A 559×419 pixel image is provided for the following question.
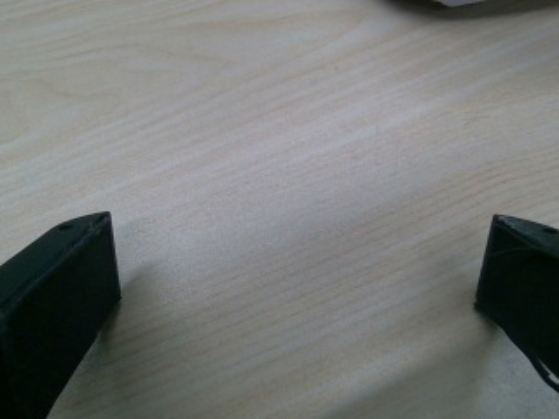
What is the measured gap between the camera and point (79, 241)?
7.1 centimetres

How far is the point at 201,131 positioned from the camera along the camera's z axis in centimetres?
12.2

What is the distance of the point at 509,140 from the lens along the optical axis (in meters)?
0.12

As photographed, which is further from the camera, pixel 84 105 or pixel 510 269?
pixel 84 105

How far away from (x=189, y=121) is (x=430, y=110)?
80 mm

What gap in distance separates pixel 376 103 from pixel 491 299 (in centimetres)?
7.1

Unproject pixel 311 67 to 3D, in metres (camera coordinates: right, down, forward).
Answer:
(0.011, -0.050, 0.135)

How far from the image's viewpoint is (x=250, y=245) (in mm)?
105

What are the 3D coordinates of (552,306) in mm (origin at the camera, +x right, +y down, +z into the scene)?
(50, 18, 71)

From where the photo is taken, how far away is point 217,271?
0.334ft

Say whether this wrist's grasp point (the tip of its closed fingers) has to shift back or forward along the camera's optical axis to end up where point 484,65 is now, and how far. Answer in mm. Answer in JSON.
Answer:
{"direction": "forward", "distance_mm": 23}

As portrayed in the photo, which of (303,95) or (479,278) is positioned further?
(303,95)

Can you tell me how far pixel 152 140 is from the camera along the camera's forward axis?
0.12m

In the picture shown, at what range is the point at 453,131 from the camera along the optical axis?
0.406 ft

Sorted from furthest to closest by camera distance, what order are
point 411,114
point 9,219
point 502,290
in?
point 411,114 → point 9,219 → point 502,290

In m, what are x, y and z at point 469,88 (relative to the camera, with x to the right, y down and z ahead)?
(0.065, -0.042, 0.132)

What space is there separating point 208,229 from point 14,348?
0.190 ft

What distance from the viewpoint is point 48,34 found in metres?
0.14

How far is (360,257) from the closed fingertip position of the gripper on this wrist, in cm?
2.0

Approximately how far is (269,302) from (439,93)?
3.60 inches

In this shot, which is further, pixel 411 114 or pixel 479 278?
pixel 411 114

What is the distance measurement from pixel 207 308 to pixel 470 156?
0.09 metres

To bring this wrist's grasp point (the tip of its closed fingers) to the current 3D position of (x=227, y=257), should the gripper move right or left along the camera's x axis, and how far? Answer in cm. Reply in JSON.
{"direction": "left", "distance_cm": 1.9}

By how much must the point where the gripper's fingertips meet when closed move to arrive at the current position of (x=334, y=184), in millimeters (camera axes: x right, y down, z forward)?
(11, -15, 1)

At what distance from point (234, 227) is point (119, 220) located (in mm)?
33

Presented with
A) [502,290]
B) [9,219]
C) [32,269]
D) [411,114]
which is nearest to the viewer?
[32,269]

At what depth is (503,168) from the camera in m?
0.12
